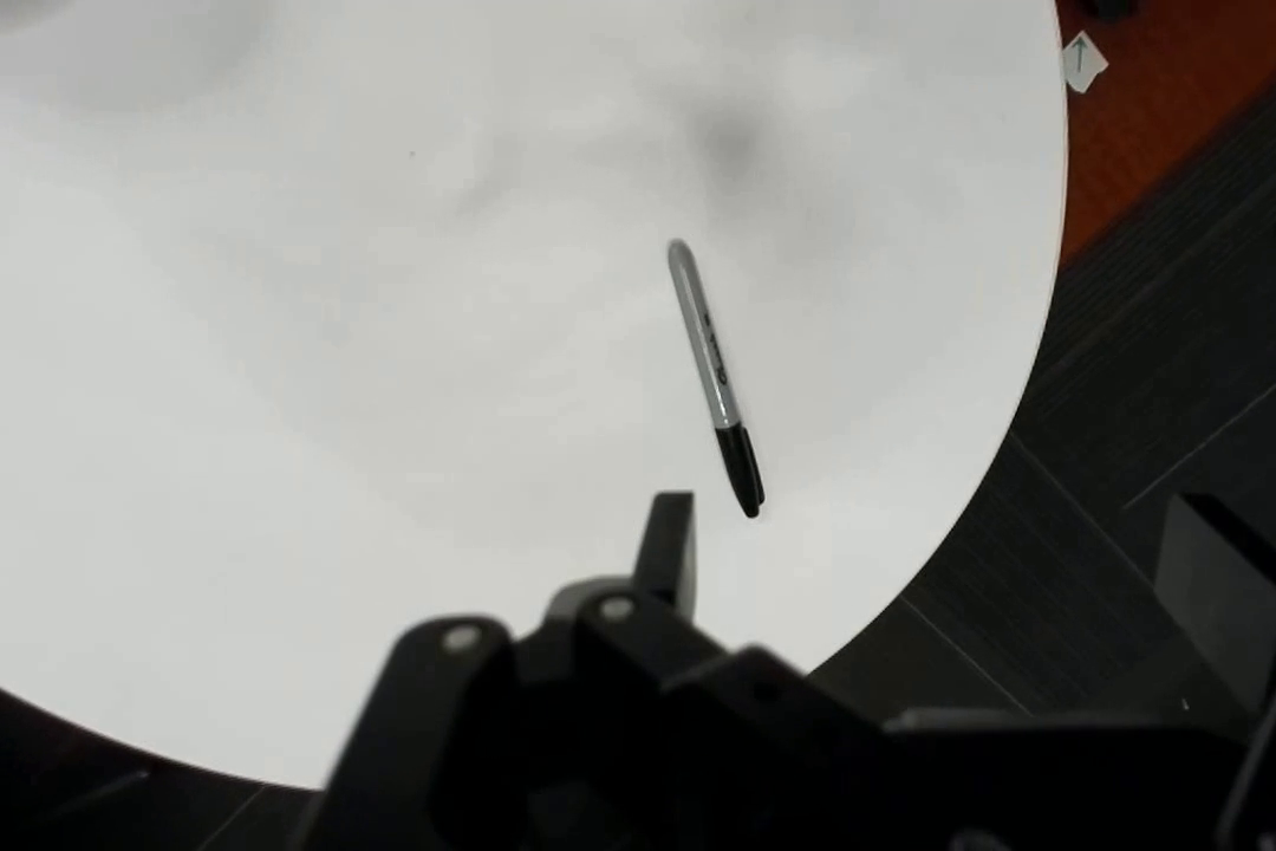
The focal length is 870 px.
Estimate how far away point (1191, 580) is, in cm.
14.8
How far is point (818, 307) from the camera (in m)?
0.404
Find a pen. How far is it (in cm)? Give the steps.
Pixel: (733, 435)
Endpoints: (672, 241), (757, 516)
Apparent size = √((757 - 672)² + (516 - 241)²) = 288 px
Actual size ≈ 14.0 cm
Depth = focal length · actual size / apparent size = 870 · 14.0 / 288 = 42.3 cm
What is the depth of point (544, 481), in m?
0.425
